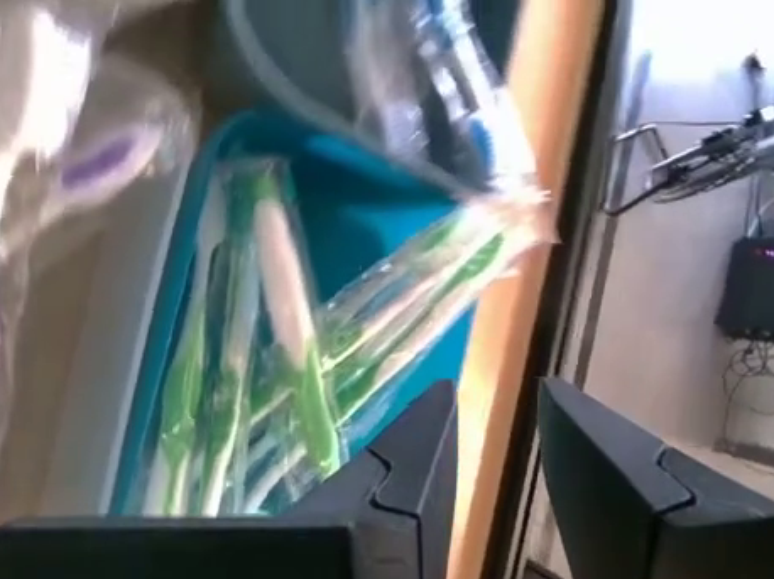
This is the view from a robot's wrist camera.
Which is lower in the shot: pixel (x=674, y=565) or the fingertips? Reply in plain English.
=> Pixel (x=674, y=565) is lower in the shot.
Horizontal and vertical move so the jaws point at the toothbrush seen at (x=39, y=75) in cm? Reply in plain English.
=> 10.7cm left and 6.1cm up.
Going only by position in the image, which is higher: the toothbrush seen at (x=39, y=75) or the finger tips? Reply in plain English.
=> In the image, the toothbrush seen at (x=39, y=75) appears higher than the finger tips.
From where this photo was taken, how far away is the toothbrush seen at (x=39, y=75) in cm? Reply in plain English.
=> Close to 12.5cm.
